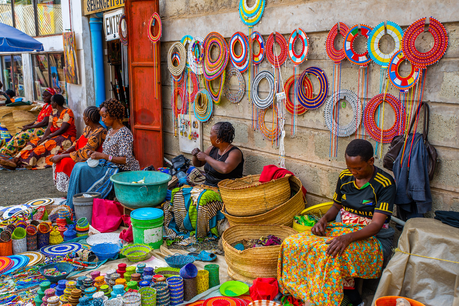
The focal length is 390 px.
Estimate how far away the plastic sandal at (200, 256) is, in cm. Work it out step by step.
Opposite edges: (188, 253), (216, 257)
Actual span ≈ 28.6 cm
Span in pixels = √((216 − 188)² + (257 − 253)²) = 28 px
Distance from the camera = focal length × actual span / span in pixels = 390 × 28.6 / 28 = 398.4 cm
